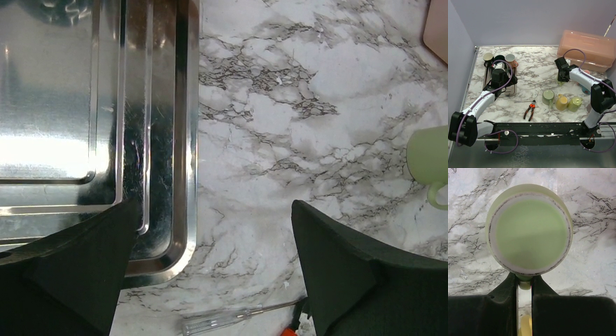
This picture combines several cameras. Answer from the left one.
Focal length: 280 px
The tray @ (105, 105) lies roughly 14.4 centimeters from the fingertips.
